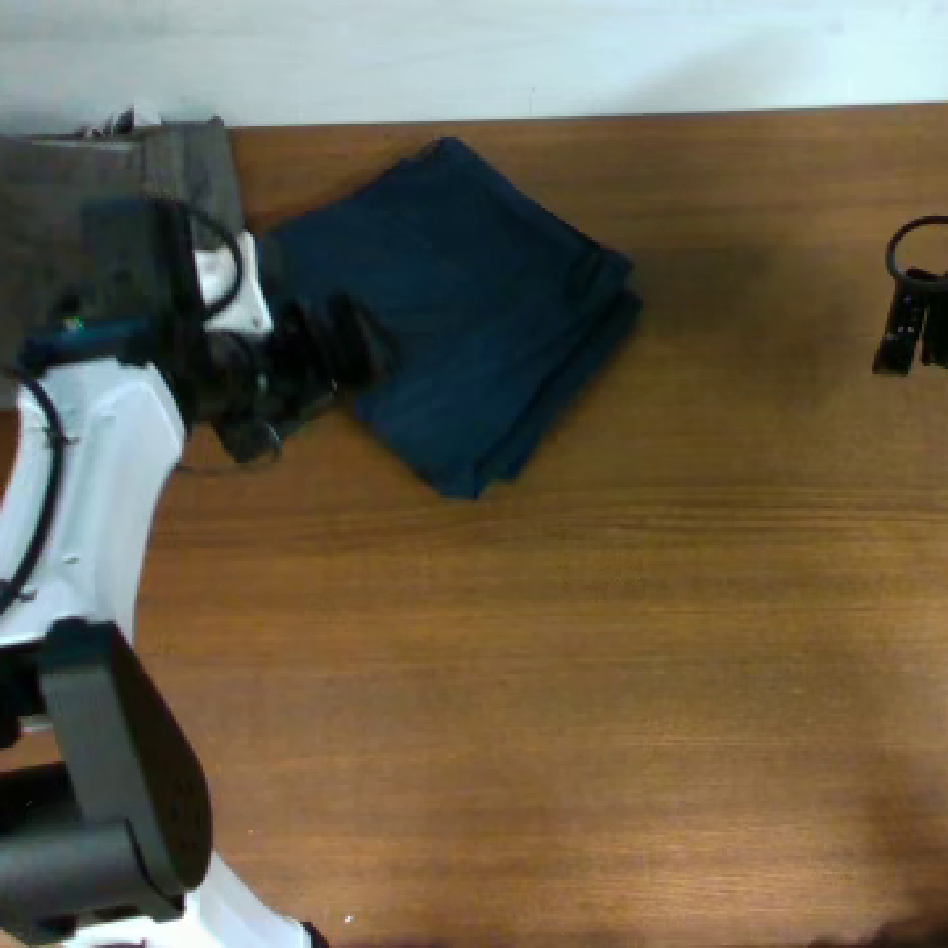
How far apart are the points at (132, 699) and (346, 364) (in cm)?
35.4
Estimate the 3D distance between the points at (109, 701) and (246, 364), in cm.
32.4
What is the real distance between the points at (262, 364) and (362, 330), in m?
0.068
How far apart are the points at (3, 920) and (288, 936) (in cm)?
21.8
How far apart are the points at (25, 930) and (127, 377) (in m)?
0.250
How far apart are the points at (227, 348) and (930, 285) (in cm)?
43.9
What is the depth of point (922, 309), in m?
0.764
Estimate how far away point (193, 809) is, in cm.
50.5
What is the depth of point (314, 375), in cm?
76.4
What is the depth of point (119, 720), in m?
0.450
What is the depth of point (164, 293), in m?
0.667
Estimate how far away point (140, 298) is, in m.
0.666
